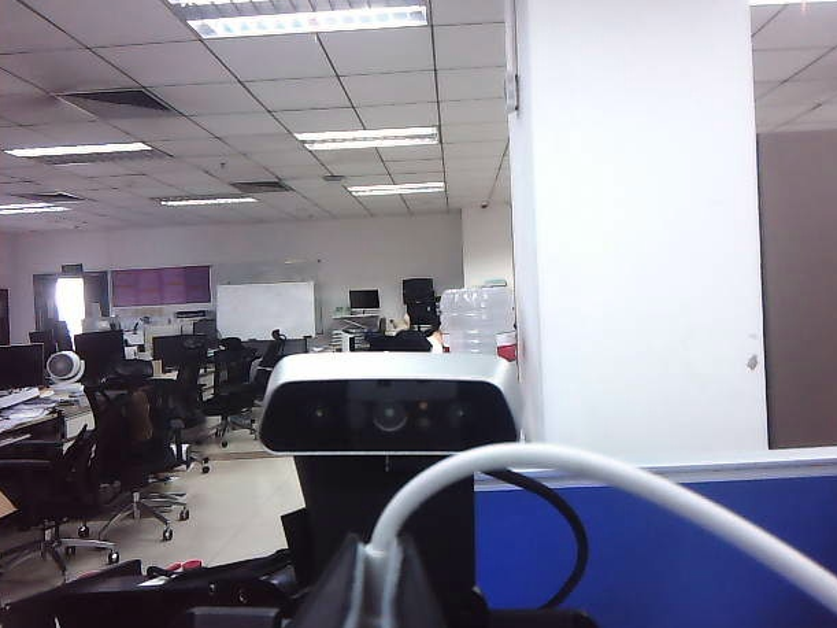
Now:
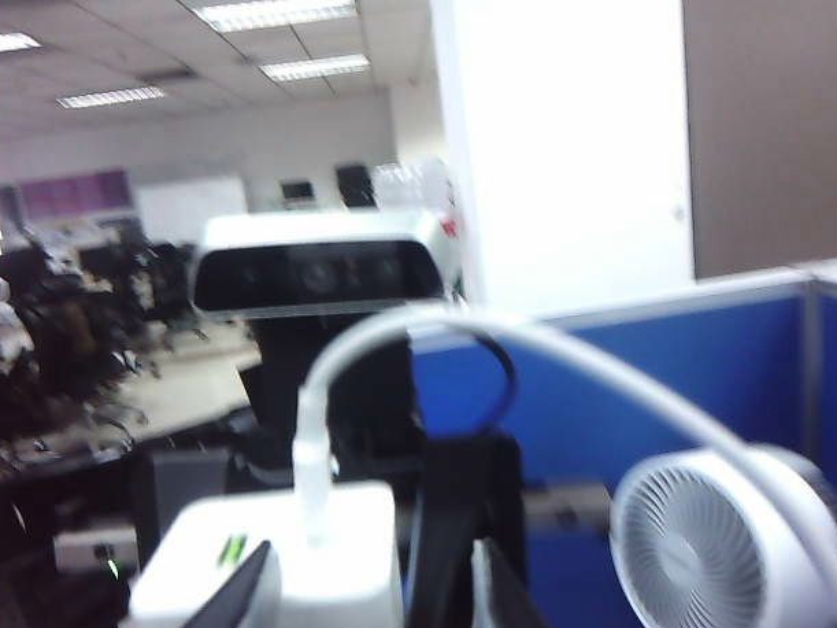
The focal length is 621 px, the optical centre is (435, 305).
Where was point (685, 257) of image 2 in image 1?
[758, 409]
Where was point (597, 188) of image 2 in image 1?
[666, 327]
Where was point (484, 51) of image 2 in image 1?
[558, 188]
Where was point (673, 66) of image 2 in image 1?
[748, 214]
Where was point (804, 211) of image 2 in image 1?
out of view
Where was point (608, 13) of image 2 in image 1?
[683, 161]
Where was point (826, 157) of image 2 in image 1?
out of view
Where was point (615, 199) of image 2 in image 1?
[685, 339]
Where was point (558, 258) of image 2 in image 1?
[622, 394]
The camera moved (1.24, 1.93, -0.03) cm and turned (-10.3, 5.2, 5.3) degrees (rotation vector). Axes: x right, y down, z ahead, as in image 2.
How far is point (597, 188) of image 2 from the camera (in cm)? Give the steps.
Match in image 1: (666, 327)
Lens distortion: small
With the camera's turn undone = (666, 327) rotated by (10.3, -5.2, -5.3) degrees = (602, 197)
Disparity in y = 197 - 188 = 9 px, too small to triangulate
Depth by eye ≈ 159.7 cm
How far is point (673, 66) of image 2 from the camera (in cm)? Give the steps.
Match in image 1: (748, 214)
Lens distortion: small
With the camera's turn undone = (748, 214) rotated by (10.3, -5.2, -5.3) degrees = (678, 75)
Disparity in y = 75 - 66 = 9 px, too small to triangulate
Depth by eye ≈ 156.9 cm
